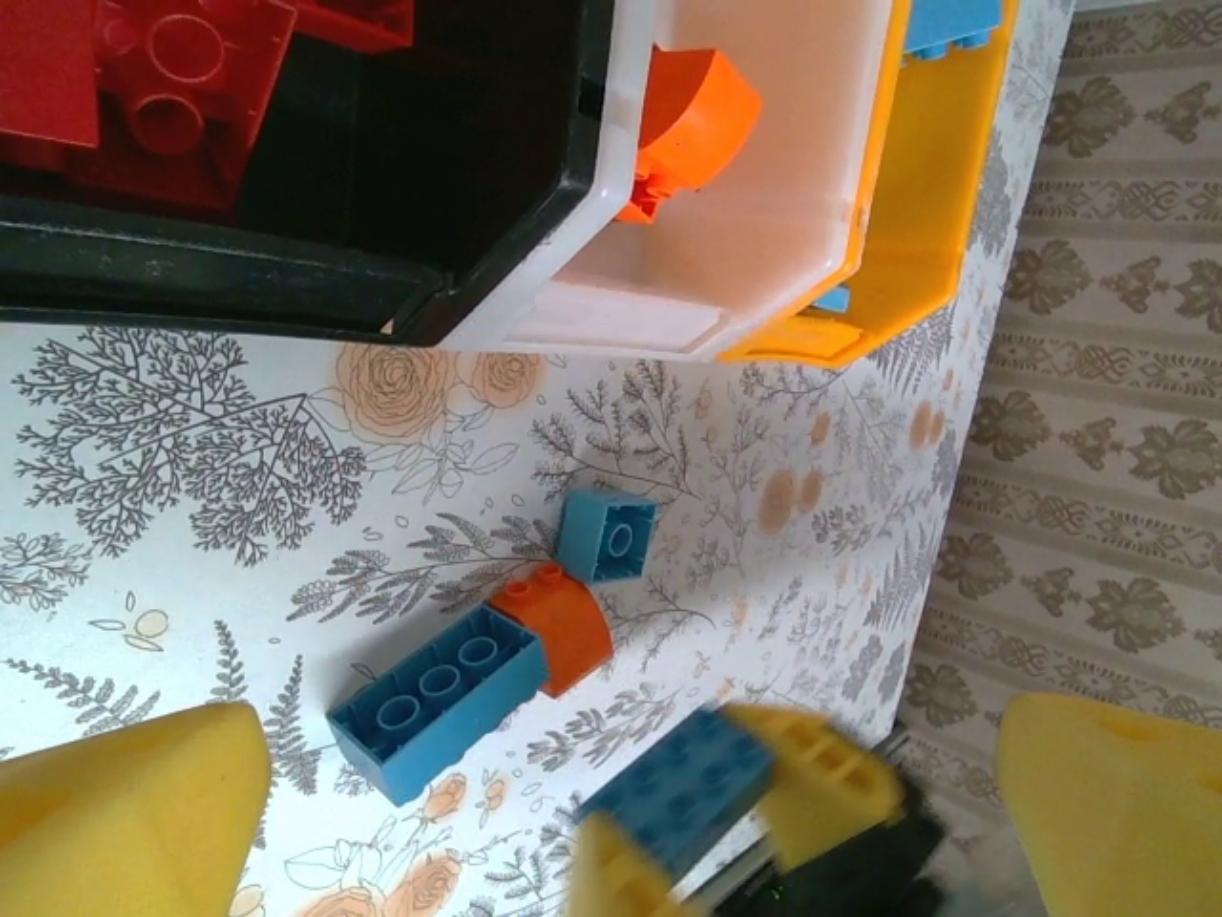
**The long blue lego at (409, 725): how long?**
Looks like 67 mm.

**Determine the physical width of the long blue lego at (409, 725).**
37 mm or so.

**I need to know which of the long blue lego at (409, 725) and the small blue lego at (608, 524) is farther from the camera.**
The small blue lego, it's more distant.

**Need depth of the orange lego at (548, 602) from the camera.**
It's 268 mm away.

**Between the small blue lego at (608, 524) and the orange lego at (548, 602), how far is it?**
About 37 mm.

